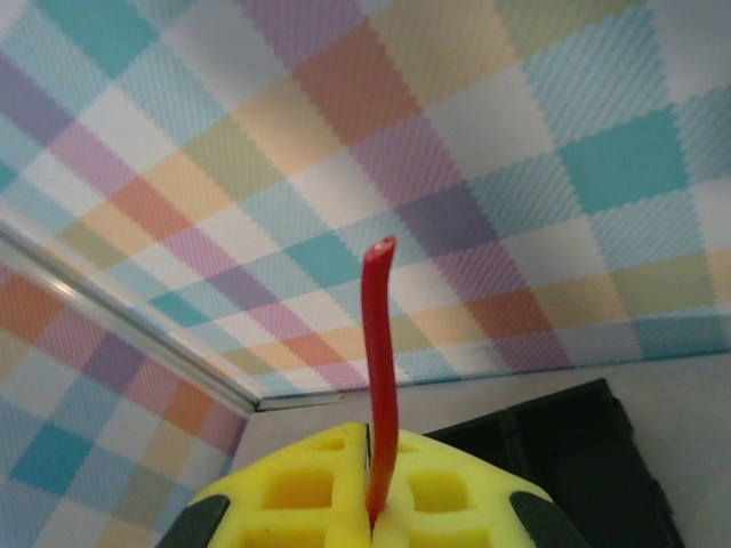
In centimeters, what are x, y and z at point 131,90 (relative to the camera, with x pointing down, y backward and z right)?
(-19.1, -45.9, -23.5)

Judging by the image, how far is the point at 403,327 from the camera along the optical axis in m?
0.666

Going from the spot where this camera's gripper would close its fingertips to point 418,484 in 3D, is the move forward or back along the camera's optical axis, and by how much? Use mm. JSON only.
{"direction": "back", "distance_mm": 21}

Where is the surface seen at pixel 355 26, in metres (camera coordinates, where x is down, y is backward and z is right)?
(-0.201, -0.360, -0.004)

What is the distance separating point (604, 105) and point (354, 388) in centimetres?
64.5

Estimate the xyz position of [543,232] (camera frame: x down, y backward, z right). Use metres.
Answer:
(-0.046, -0.472, 0.193)

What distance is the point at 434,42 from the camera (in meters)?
0.355

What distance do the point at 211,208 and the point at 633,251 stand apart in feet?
1.595

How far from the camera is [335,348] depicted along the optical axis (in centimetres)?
76.2

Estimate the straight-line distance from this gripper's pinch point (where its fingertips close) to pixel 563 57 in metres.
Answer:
0.355

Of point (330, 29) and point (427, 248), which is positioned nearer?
point (330, 29)

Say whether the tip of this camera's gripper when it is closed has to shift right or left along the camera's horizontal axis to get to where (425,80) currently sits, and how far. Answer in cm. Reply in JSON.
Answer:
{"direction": "right", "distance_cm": 5.4}

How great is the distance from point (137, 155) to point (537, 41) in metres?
0.442

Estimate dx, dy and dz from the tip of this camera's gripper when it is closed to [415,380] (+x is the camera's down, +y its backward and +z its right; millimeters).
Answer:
(147, -686, 94)

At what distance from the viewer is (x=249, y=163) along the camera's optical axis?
19.55 inches

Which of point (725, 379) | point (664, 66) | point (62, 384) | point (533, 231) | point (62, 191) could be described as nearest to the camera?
point (664, 66)

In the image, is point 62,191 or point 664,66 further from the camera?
point 62,191

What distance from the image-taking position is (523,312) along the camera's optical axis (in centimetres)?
57.6

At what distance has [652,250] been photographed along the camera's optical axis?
0.456 metres

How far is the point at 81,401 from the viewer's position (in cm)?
76.1

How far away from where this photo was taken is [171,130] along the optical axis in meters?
0.486

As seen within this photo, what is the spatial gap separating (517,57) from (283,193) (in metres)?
0.282

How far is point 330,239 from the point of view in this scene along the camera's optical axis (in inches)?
21.97

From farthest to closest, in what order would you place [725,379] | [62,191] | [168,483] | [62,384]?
[168,483] > [62,384] > [62,191] > [725,379]

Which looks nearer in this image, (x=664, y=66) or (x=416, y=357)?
(x=664, y=66)

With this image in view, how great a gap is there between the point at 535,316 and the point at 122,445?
731 mm

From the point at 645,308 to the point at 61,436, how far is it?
0.876 meters
